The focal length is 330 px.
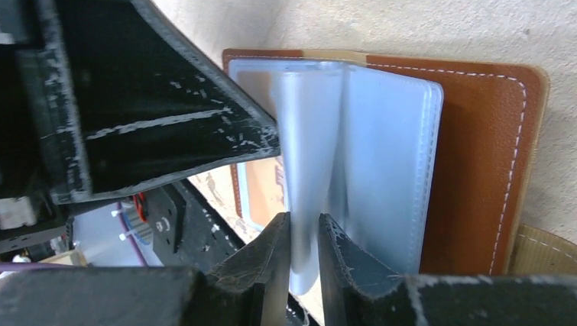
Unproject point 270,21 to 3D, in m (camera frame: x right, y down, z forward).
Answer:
(-0.008, -0.067, 0.158)

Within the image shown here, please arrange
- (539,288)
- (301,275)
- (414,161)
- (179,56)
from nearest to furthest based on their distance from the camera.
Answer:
(539,288) < (414,161) < (179,56) < (301,275)

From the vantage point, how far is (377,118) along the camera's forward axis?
0.10 metres

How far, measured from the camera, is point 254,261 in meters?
0.09

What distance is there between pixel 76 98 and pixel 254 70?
0.257ft

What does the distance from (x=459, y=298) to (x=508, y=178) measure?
0.07 m

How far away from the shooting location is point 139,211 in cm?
33.8

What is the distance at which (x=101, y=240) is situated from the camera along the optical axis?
0.54 m

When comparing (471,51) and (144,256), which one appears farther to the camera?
(144,256)

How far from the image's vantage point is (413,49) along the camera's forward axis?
0.372 feet

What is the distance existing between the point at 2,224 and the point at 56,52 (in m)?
0.05

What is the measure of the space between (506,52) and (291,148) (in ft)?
0.25

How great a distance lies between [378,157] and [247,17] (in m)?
0.11

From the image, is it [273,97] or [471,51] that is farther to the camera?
[273,97]

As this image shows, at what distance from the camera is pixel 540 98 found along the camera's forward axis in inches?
2.83

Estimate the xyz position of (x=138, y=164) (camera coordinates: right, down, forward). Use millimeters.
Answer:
(-54, 1, 122)

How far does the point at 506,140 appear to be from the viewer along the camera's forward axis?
79 mm

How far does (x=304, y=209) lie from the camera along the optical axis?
0.426ft

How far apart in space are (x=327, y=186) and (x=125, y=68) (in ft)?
0.27

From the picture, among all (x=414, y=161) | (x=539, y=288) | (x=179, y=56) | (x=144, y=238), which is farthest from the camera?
(x=144, y=238)

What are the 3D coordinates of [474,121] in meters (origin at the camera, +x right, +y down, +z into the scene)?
(0.049, -0.011, 0.084)

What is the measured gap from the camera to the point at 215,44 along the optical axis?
0.19m

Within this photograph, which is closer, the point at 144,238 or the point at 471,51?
the point at 471,51
